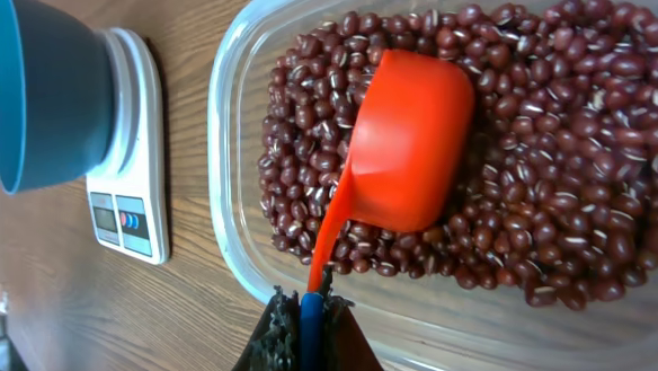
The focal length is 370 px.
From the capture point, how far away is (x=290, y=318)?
0.248ft

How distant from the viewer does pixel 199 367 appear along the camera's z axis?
0.31m

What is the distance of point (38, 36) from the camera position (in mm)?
248

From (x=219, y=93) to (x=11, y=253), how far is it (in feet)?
3.28

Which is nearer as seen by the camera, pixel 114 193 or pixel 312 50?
pixel 312 50

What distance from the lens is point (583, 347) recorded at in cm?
13.7

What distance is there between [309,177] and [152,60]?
0.27m

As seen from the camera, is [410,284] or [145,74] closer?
[410,284]

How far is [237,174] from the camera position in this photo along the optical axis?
0.15m

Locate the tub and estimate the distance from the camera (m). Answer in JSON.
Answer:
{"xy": [233, 149], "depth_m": 0.152}

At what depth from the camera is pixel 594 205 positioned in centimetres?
10.1

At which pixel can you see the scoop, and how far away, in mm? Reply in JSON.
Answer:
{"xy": [407, 143], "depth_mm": 103}

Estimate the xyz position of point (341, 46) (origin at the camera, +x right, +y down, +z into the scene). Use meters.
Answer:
(0.004, -0.047, 0.123)

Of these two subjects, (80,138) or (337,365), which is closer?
(337,365)

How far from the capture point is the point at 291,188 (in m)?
0.14

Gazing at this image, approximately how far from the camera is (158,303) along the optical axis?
0.35 m

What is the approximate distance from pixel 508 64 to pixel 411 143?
0.140 feet

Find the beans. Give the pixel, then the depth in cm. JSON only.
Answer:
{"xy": [570, 206], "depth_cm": 10.4}

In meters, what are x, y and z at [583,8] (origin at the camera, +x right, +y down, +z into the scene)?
(0.069, -0.048, 0.100)

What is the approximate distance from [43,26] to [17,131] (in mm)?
156
